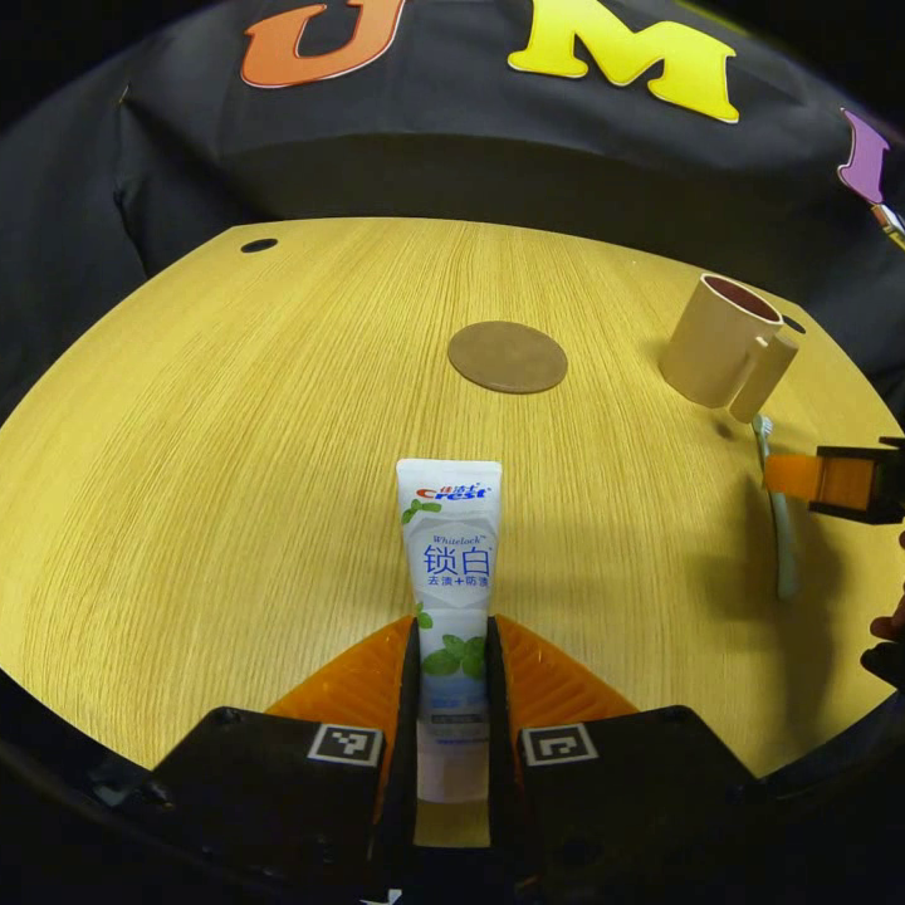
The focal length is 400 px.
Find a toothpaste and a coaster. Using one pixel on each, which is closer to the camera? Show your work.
Toothpaste: pixel (449, 591), depth ≈ 12.3 cm
Coaster: pixel (508, 357), depth ≈ 26.9 cm
Comparison: 12.3 < 26.9
Closer: toothpaste
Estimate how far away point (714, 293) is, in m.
0.205
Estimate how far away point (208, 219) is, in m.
0.453
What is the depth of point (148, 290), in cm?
32.8
